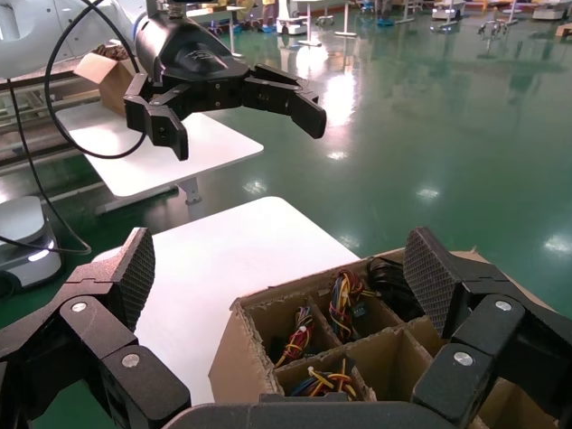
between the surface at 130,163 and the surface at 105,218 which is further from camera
surface at 105,218
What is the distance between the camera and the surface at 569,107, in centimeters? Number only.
362
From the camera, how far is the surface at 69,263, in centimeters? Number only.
211
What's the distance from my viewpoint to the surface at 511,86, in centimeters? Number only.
417
